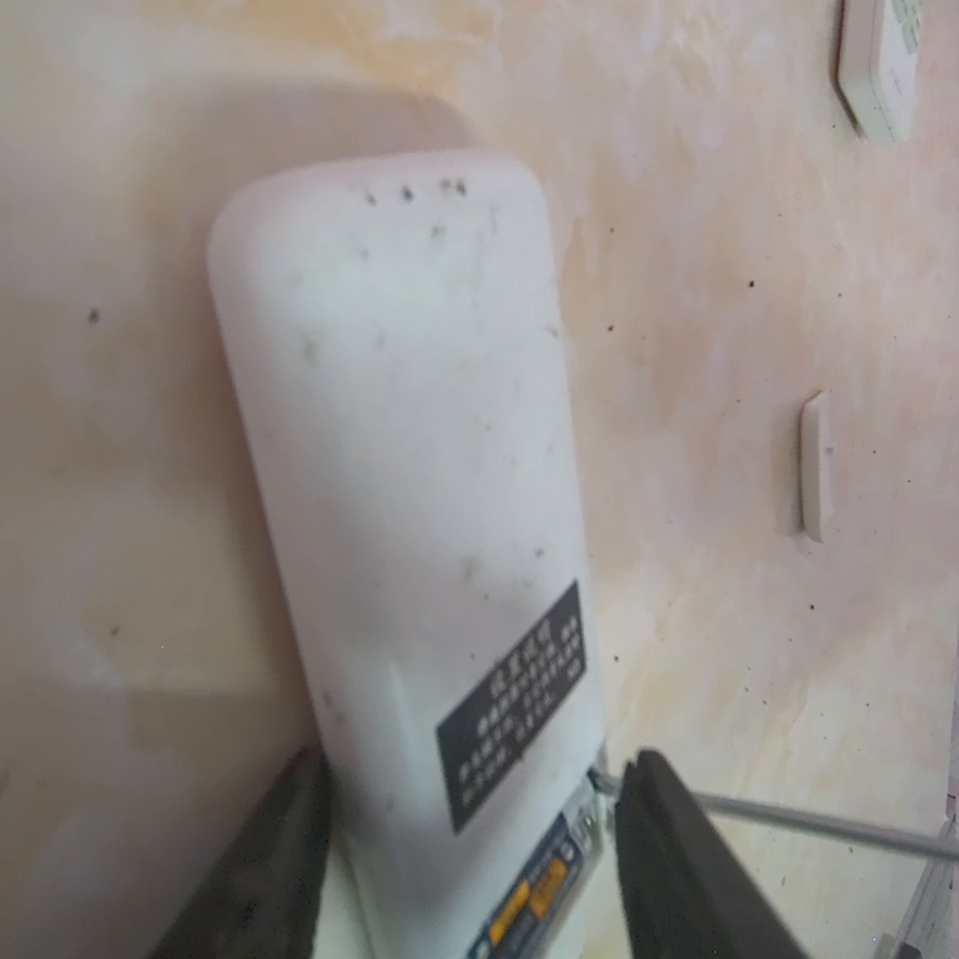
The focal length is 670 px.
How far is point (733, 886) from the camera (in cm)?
6.7
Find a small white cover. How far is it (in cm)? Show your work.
Position in the image: (816, 468)
Edges: (815, 396), (819, 542)
Size in pixels = sqrt((819 - 815)**2 + (542 - 396)**2) = 146 px
True size ~ 5.1 cm
Distance = focal length * true size / size in pixels = 670 * 5.1 / 146 = 23.4 cm
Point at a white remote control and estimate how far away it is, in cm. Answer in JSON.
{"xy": [419, 452], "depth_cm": 8.2}
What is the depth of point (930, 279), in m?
0.413
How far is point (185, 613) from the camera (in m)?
0.083
